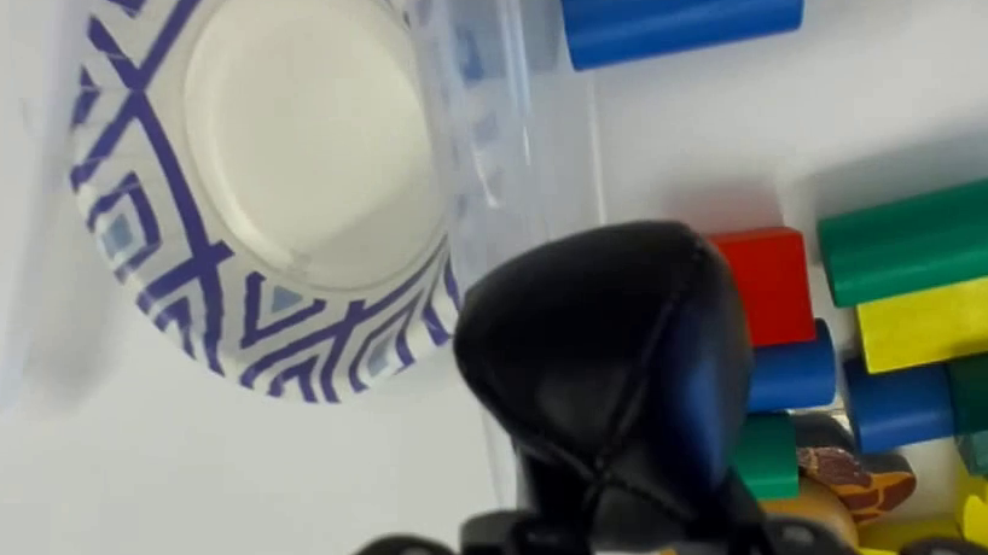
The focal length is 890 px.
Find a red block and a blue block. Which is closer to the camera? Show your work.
Red block: at (767, 256), depth ~ 27.1 cm
Blue block: at (644, 9), depth ~ 22.9 cm
Comparison: 22.9 < 27.1
Closer: blue block
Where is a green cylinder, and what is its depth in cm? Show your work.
Pixel: (965, 232)
Endpoints: (931, 193), (951, 283)
Apparent size = sqrt((951 - 931)**2 + (283 - 193)**2) = 92 px
Actual size ~ 2.7 cm
Distance = focal length * actual size / apparent size = 890 * 2.7 / 92 = 26.1 cm
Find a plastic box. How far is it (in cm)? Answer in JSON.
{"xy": [960, 72], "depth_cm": 25.6}
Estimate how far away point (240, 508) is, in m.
0.392
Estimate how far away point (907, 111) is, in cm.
26.4
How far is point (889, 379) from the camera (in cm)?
29.5
